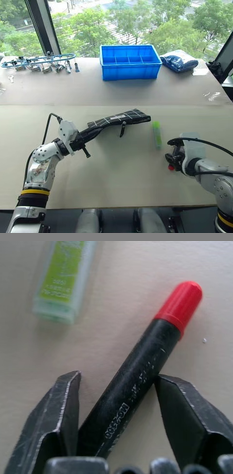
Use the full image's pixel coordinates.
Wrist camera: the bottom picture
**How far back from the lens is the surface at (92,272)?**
11.6 centimeters.

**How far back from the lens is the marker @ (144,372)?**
9.2 centimeters.

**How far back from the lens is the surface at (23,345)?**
10.2 centimeters.

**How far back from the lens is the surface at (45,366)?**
10.3 centimeters.

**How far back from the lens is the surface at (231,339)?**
12.6 centimeters.

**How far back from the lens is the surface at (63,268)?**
10.2 centimeters.

